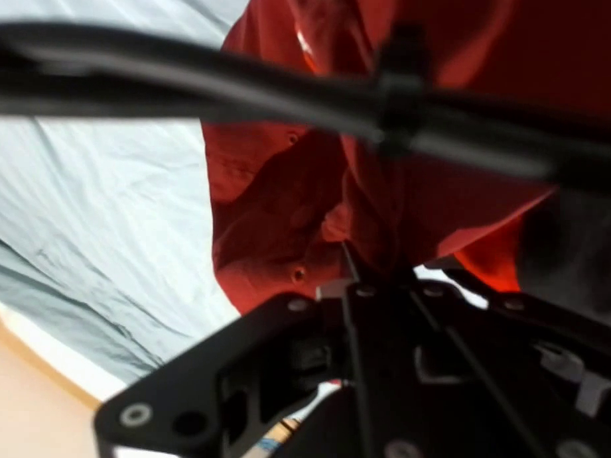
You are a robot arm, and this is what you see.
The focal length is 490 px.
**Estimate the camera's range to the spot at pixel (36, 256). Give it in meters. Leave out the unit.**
1.214

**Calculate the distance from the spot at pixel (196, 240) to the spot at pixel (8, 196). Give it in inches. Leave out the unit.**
21.3

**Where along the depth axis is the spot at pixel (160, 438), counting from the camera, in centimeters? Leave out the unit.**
8.1

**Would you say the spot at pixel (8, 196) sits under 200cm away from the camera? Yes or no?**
yes

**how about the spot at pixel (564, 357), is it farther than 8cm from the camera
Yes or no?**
yes

